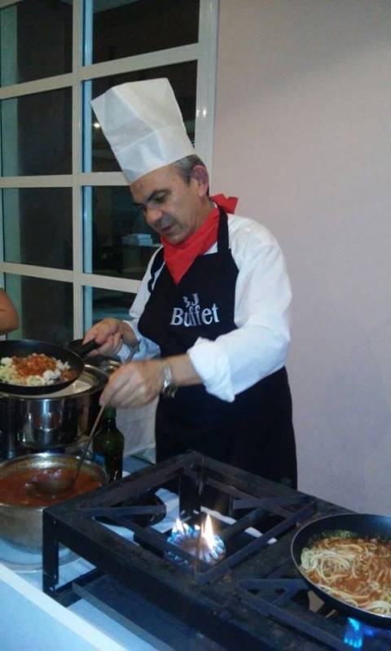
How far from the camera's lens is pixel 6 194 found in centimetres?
312

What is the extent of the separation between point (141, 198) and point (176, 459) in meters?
0.62

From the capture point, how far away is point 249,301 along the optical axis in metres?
1.16

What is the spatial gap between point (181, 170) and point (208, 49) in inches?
36.8

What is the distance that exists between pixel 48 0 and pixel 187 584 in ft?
9.94

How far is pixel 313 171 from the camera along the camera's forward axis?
172 centimetres

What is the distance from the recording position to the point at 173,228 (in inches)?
51.1

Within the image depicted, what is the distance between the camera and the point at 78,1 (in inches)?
96.0

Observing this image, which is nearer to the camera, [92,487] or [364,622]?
[364,622]

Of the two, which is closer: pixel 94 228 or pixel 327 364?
pixel 327 364

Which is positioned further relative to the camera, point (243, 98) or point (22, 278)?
point (22, 278)

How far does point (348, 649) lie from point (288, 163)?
1.52 meters

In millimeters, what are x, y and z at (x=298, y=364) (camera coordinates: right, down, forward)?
(359, 138, 1846)

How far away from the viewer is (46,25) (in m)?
2.84

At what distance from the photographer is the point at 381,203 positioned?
5.25 feet

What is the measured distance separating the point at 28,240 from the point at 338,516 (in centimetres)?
278

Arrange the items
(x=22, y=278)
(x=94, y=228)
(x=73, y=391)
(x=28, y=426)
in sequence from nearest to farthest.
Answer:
(x=28, y=426), (x=73, y=391), (x=94, y=228), (x=22, y=278)

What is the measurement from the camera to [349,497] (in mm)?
1773

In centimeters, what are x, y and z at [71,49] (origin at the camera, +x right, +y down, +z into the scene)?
(-61, -136, 260)

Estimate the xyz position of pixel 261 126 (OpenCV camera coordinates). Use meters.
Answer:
(0.23, -0.69, 1.82)

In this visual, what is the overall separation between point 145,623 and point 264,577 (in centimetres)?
18

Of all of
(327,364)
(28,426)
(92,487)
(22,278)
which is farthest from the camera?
(22,278)

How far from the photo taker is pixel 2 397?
116cm
